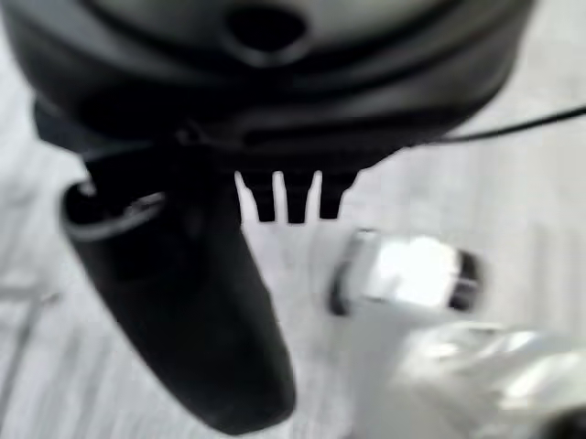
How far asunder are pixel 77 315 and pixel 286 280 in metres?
0.44

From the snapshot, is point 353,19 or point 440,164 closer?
point 353,19

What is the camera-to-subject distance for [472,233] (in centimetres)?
58.8

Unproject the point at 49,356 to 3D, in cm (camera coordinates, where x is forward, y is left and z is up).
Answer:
(56.6, 50.0, -26.4)

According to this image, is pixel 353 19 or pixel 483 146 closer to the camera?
pixel 353 19

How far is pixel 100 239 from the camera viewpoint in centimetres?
5.6

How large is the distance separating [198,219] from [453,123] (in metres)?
0.06

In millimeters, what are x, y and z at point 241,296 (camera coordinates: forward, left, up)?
(84, 16, -21)

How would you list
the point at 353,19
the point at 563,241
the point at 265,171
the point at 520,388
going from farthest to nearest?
the point at 563,241, the point at 520,388, the point at 265,171, the point at 353,19

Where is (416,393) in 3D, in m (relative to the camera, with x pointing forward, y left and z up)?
(0.249, -0.112, -0.149)

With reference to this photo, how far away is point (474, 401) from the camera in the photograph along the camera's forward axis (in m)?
0.22

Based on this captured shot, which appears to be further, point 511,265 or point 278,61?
point 511,265

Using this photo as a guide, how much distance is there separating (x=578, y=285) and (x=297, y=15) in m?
0.78

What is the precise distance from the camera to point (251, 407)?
110mm

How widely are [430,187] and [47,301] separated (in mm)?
862

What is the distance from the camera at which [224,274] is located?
7.7 centimetres

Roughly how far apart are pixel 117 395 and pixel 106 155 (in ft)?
2.18

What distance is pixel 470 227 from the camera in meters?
0.59

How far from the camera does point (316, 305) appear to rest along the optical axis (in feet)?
1.96

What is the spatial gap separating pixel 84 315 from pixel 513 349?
705 millimetres

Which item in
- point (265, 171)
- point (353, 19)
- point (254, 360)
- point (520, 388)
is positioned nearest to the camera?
point (353, 19)

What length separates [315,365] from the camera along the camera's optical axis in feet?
1.90

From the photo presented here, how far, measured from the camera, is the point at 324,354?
22.78 inches
